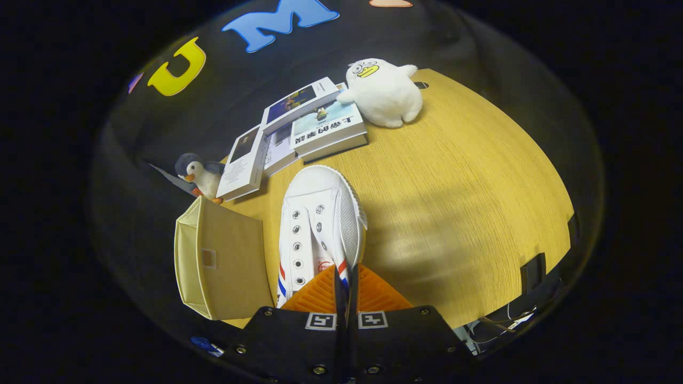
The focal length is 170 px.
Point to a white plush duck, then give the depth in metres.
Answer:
(385, 92), 0.269 metres

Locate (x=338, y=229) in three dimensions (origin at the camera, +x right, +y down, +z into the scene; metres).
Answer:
(-0.006, 0.027, 0.134)

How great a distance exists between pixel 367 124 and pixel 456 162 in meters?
0.231

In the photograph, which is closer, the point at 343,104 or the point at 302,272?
the point at 302,272

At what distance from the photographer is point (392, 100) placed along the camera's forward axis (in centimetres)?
27.8

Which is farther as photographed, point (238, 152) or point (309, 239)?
point (238, 152)

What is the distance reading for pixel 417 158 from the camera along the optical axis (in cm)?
30.7

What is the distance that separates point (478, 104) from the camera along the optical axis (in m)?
0.289

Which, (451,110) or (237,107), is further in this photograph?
(237,107)

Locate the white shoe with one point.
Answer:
(320, 218)

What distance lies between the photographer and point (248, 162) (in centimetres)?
40.9

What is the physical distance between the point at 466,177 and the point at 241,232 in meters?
0.454

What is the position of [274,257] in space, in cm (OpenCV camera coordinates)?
(-16.1, 15.0, 34.5)

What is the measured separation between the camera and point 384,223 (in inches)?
11.28

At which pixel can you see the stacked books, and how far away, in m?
[298,128], 0.371 m

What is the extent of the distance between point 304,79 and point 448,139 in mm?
559

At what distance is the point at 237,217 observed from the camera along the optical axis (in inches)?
12.61

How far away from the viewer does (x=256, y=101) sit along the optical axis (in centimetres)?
53.4

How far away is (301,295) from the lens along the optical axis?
92mm

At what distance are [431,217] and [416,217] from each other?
0.086ft

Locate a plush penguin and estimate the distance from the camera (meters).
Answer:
(198, 176), 0.405 meters
